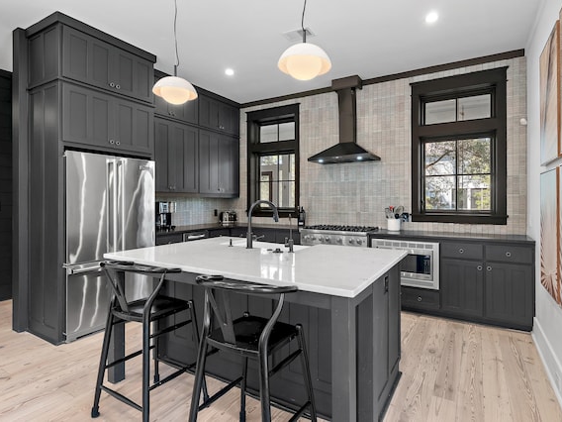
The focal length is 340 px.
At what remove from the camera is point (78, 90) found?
10.8 feet

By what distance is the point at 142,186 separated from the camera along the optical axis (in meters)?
3.79

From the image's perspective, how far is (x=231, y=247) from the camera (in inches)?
107

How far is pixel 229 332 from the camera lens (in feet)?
5.28

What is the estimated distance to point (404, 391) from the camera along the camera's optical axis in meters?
2.29

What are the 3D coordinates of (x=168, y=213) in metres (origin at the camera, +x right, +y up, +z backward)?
(-1.57, -0.03, -4.90)

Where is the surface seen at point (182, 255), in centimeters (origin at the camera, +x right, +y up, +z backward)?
(-68, -30, -240)

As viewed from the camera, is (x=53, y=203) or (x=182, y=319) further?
(x=53, y=203)

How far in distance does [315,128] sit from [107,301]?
3.51 metres

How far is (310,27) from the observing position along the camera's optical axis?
3282 millimetres

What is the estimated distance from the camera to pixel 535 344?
116 inches

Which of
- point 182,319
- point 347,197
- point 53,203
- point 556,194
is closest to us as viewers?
point 556,194

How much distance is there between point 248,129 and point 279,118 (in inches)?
22.3

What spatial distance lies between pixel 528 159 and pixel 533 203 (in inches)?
23.2

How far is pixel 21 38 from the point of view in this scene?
342 cm

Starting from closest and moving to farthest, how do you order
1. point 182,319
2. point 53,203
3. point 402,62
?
1. point 182,319
2. point 53,203
3. point 402,62

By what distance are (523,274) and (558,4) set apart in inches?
89.7

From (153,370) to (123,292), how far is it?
3.06 ft

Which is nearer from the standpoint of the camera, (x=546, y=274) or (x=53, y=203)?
(x=546, y=274)

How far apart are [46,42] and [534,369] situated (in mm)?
5008

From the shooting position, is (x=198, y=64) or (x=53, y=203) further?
(x=198, y=64)

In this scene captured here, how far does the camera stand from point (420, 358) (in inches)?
109

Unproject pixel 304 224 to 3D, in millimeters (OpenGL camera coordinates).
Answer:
(353, -200, -5150)
